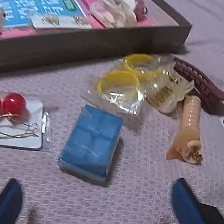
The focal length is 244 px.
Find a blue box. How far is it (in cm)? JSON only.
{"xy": [91, 144], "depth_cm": 14.9}
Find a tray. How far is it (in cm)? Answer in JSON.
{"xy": [33, 51], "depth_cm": 19.6}
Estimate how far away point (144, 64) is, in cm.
21.8
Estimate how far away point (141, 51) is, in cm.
25.0
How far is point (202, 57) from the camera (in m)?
0.278
